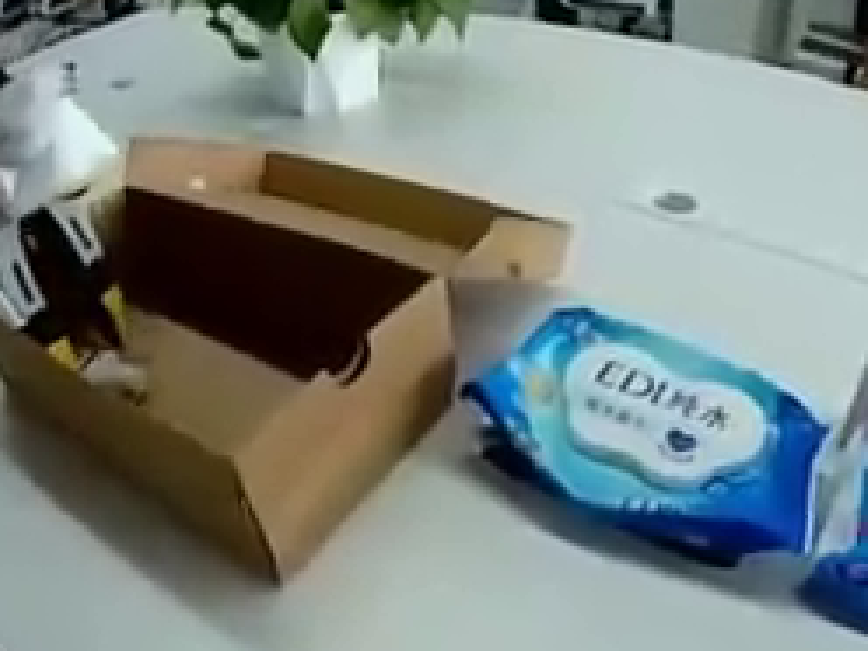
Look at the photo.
<question>How long is the blue soft tissue pack near <642, 428> in reality?
Options: 1311 mm | 666 mm | 172 mm | 338 mm</question>
<answer>172 mm</answer>
